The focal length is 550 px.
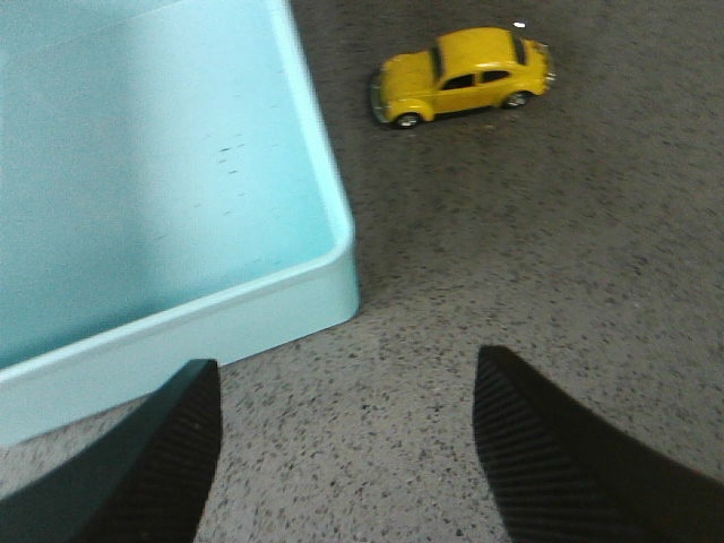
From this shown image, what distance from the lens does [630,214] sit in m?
0.32

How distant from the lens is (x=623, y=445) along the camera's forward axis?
79mm

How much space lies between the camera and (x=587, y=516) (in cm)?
7.3

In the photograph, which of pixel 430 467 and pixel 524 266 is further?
pixel 524 266

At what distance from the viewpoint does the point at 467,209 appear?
33.4 cm

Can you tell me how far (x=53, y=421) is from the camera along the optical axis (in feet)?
0.97

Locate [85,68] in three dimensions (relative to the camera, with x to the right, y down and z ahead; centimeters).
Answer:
(-21.0, -13.5, 42.3)

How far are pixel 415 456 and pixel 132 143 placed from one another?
27.7cm

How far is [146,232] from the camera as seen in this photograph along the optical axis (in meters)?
0.35

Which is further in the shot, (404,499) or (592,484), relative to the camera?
(404,499)

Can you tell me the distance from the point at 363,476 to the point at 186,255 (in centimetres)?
16.8

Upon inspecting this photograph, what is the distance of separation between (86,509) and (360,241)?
271mm

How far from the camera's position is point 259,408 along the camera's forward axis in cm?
30.2

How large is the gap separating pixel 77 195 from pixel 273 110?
14.2 centimetres

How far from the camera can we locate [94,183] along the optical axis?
14.78 inches

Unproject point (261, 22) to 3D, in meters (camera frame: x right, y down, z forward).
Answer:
(-0.076, -0.168, 0.418)

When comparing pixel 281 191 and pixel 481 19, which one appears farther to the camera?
pixel 481 19

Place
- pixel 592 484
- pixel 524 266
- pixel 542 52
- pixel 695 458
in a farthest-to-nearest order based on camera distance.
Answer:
pixel 542 52 → pixel 524 266 → pixel 695 458 → pixel 592 484

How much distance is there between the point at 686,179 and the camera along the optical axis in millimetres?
322

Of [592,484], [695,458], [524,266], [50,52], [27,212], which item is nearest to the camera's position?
[592,484]

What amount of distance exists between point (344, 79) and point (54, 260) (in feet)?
0.74

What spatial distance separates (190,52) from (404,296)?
250 millimetres

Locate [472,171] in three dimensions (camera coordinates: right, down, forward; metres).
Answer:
(0.068, -0.047, 0.346)
